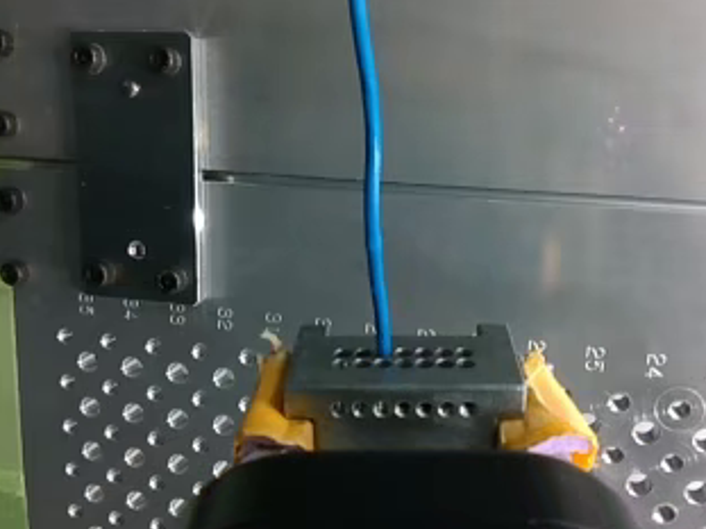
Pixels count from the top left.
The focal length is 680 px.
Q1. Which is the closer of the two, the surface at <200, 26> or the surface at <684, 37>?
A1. the surface at <684, 37>

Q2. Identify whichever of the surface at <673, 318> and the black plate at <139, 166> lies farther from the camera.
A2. the black plate at <139, 166>

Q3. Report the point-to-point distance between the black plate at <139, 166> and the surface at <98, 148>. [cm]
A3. 1.8 cm

